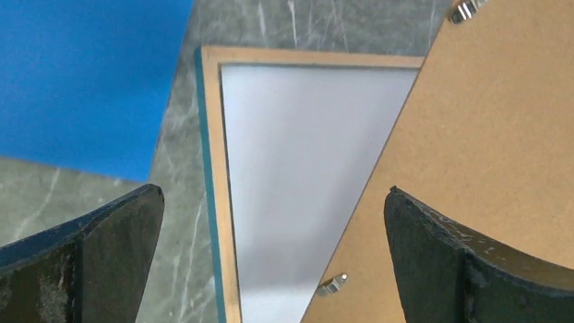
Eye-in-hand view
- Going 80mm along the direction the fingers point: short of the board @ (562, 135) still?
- No
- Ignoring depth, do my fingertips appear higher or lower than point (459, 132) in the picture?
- Lower
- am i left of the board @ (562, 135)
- Yes
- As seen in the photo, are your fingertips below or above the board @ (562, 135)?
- Below
